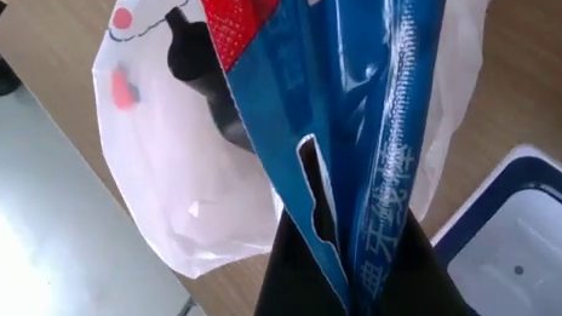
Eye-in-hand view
Where along the depth axis is the spot at <85, 208>, counting from the camera? Use inches.
=> 55
distance camera the spot at <159, 269>
Use inches.
=> 49
Say the depth of the spot at <506, 314>. Use inches.
=> 7
checking depth order, the spot at <168, 305> or the spot at <552, 131> nearer the camera?
=> spot at <552, 131>
